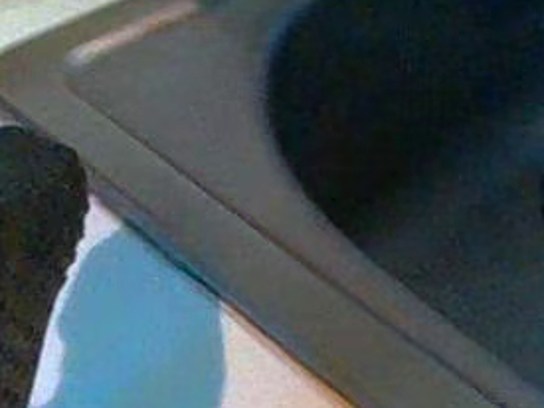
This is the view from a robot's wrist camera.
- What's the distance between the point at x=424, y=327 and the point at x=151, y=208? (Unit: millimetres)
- 71 mm
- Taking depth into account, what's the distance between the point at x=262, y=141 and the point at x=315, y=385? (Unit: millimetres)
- 80 mm
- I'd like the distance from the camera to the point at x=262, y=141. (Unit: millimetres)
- 222 mm
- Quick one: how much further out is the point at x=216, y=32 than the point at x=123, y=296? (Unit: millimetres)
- 80 mm
